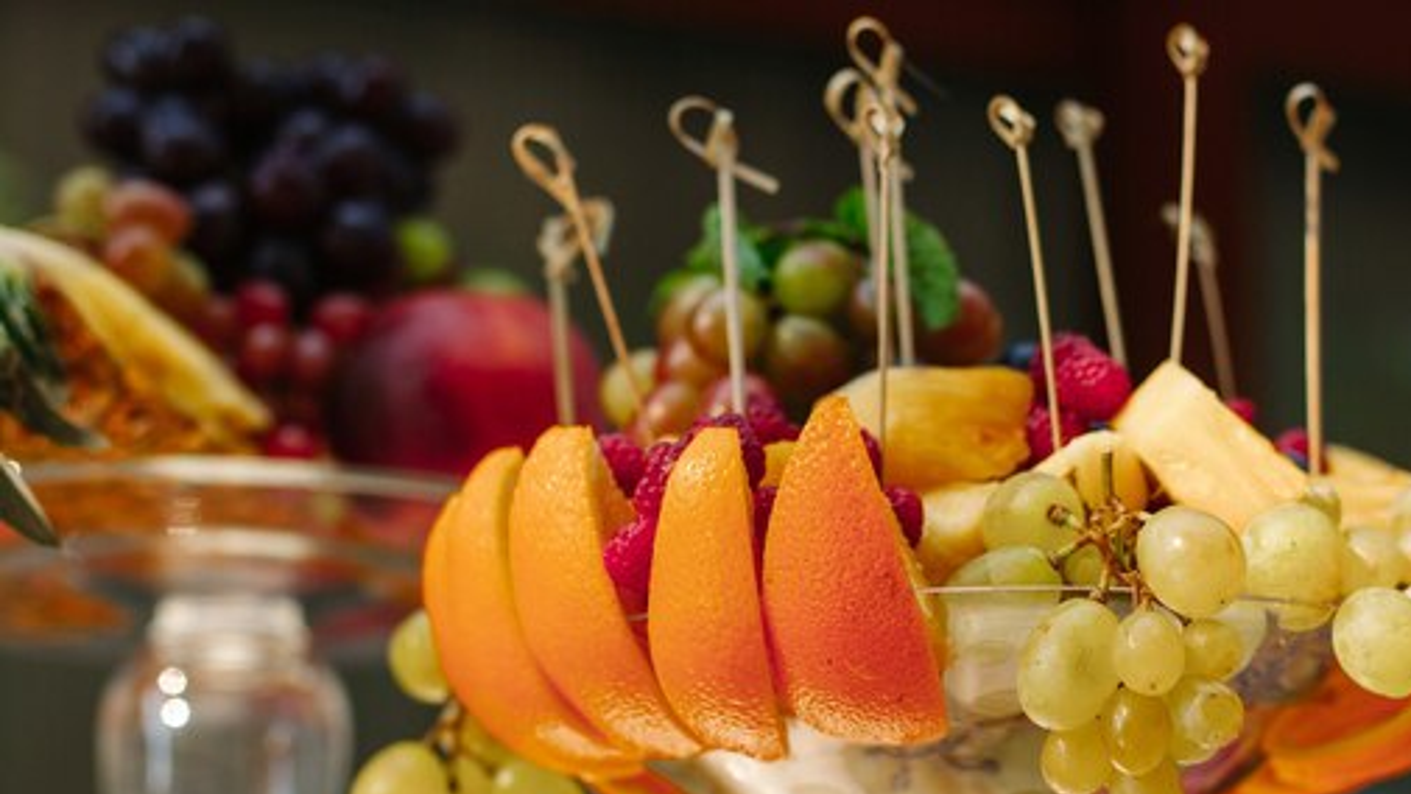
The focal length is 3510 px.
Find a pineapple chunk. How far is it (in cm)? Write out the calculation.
Location: (1205, 448)
Opposite edges: (1132, 395), (1286, 501)
Size in pixels = √((1286 - 1132)² + (501 - 395)²) = 187 px
Physical size ≈ 3.9 cm
Depth = focal length × physical size / size in pixels = 3510 × 3.9 / 187 = 73.2 cm
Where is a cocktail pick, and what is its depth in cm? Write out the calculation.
Location: (1317, 160)
Opposite edges: (1309, 82), (1314, 476)
Size in pixels = √((1314 - 1309)² + (476 - 82)²) = 394 px
Physical size ≈ 8.9 cm
Depth = focal length × physical size / size in pixels = 3510 × 8.9 / 394 = 79.3 cm
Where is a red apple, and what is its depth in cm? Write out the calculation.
Location: (451, 381)
Opposite edges: (331, 412), (588, 348)
Size in pixels = √((588 - 331)² + (412 - 348)²) = 265 px
Physical size ≈ 7.6 cm
Depth = focal length × physical size / size in pixels = 3510 × 7.6 / 265 = 100.7 cm
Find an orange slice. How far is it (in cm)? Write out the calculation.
Location: (847, 596)
Opposite edges: (814, 409), (878, 742)
Size in pixels = √((878 - 814)² + (742 - 409)²) = 339 px
Physical size ≈ 6.6 cm
Depth = focal length × physical size / size in pixels = 3510 × 6.6 / 339 = 68.3 cm
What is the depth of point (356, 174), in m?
1.059
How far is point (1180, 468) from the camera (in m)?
0.737
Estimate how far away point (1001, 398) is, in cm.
76.7
